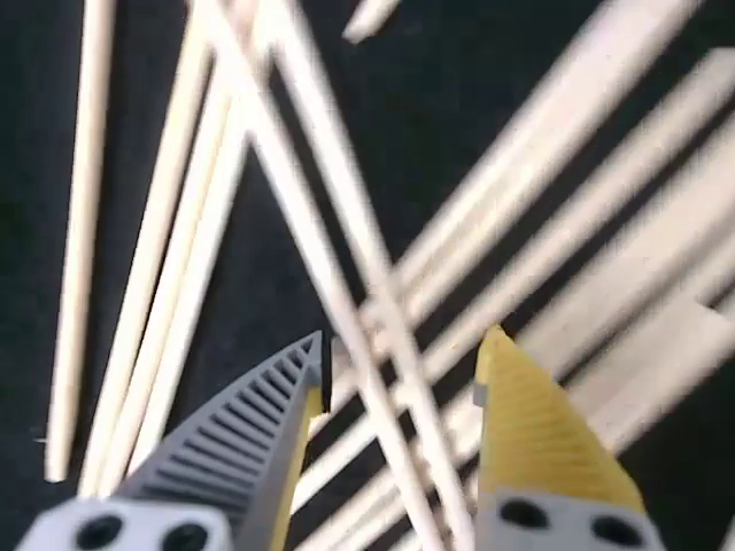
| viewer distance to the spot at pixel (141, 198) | 128mm |
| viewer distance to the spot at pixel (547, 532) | 70mm |
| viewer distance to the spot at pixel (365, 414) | 132mm |
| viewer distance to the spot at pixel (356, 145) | 122mm |
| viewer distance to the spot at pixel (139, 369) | 137mm |
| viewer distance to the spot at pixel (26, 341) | 138mm |
